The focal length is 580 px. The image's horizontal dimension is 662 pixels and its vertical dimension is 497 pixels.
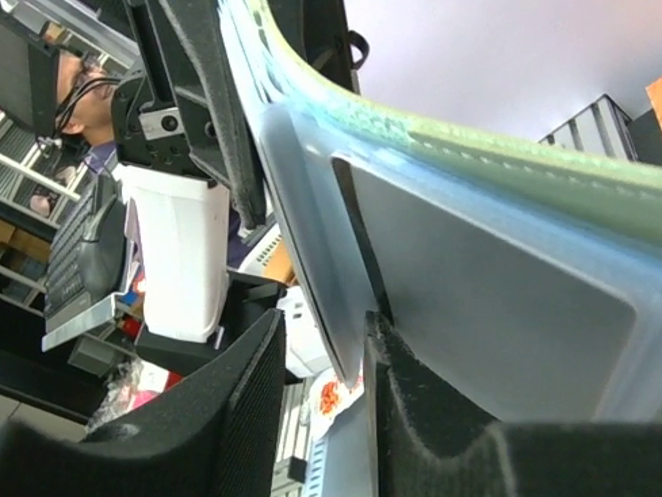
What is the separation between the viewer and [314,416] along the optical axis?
80.5cm

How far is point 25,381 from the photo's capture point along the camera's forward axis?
3.830 m

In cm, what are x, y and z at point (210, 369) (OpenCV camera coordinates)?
(-2.1, 2.1, 10.4)

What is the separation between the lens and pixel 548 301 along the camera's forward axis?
0.337 feet

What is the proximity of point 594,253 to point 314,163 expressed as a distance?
0.055 meters

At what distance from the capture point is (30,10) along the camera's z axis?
625 mm

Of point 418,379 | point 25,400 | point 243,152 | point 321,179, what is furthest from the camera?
point 25,400

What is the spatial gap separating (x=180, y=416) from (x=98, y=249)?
1.648 feet

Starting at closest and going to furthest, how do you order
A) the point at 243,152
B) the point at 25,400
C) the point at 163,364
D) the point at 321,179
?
the point at 321,179
the point at 243,152
the point at 163,364
the point at 25,400

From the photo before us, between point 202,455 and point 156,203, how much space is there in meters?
0.307

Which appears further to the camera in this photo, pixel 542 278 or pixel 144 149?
pixel 144 149

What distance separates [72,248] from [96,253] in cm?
17.9

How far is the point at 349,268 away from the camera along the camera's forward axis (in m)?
0.138

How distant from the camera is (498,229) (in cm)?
10.0

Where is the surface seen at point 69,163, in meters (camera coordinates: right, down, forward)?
(-1.875, -0.613, 4.232)

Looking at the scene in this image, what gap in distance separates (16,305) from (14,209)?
27.52 inches

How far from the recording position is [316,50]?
0.620 feet

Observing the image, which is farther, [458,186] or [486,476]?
[458,186]

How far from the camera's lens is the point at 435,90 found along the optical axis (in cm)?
66.2

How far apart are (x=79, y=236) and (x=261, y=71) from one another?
0.620m

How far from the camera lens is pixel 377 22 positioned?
0.611 meters

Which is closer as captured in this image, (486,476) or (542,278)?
(486,476)

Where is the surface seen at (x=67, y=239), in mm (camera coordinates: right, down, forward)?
(-329, -12, 735)
